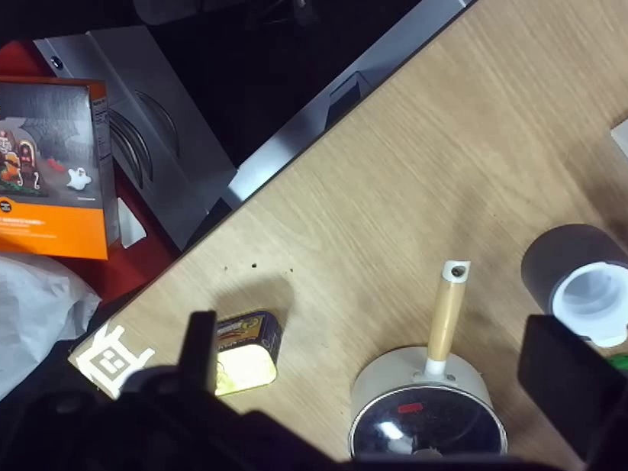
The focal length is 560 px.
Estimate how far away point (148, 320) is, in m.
0.72
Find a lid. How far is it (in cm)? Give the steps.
Location: (426, 420)
Endpoints: (355, 420), (498, 420)
Size in the image = 498 − 355 = 143 px
Real size ≈ 15.0 cm
Depth = focal length × real size / size in the image = 560 × 15.0 / 143 = 58.7 cm
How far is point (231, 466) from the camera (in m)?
0.09
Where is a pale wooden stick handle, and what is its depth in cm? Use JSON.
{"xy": [450, 291], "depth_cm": 53.4}
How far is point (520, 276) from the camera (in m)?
0.62
